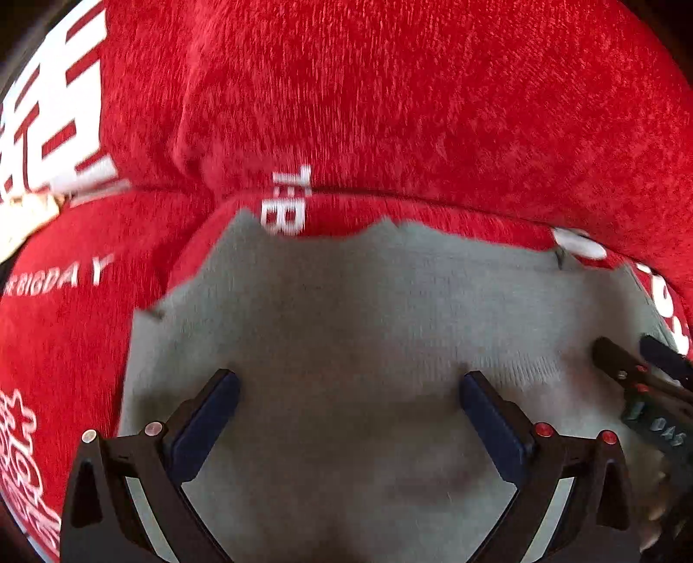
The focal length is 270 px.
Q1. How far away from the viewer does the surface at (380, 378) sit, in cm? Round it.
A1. Close to 12 centimetres.

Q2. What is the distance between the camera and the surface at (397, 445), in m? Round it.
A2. Depth: 0.10 metres.

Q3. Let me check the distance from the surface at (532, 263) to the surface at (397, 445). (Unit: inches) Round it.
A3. About 6 inches, straight-line.

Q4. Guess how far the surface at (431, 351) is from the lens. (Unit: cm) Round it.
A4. Estimated at 12 centimetres.

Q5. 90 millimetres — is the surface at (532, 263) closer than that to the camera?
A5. no

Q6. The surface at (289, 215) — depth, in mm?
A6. Approximately 177 millimetres.

